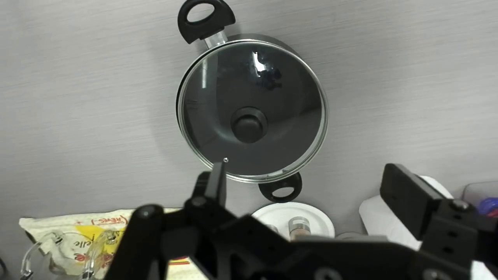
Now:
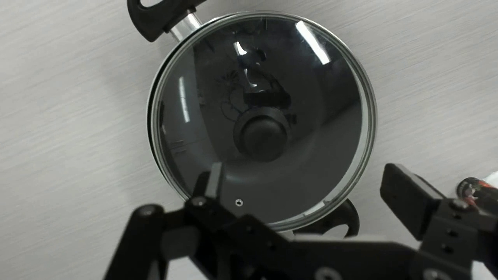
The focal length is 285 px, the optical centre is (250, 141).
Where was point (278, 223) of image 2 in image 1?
[249, 176]
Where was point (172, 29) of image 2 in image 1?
[205, 39]
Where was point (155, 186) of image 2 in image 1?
[171, 128]
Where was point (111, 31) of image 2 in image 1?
[160, 13]
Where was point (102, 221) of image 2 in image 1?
[130, 143]
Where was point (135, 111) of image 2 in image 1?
[167, 74]
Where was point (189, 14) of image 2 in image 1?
[219, 31]
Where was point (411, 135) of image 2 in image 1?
[363, 136]
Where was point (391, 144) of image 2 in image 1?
[347, 139]
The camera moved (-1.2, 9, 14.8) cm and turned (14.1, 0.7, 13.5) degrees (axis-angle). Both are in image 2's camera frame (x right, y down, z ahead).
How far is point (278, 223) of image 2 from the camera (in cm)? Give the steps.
Same point in image 1: (249, 176)
Lens distortion: small
Corrected for the turn = (249, 176) rotated by (-14.1, -0.7, -13.5) degrees = (263, 250)
Disparity in y = 250 - 223 = 27 px
Pixels from centre = 250 - 141 = 109 px
Depth = (focal length * move down - pixels from centre * move ahead) / disparity = (285 * 9 - 109 * 14.8) / 27 = (2565 - 1613.2) / 27 = 951.8 / 27 = 35.3 cm
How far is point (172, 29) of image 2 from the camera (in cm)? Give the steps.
Same point in image 1: (205, 39)
Lens distortion: small
Corrected for the turn = (205, 39) rotated by (-14.1, -0.7, -13.5) degrees = (190, 125)
Disparity in y = 125 - 29 = 96 px
Pixels from centre = 125 - 141 = -16 px
Depth = (focal length * move down - pixels from centre * move ahead) / disparity = (285 * 9 - (-16) * 14.8) / 96 = (2565 - (-236.8)) / 96 = 2801.8 / 96 = 29.2 cm
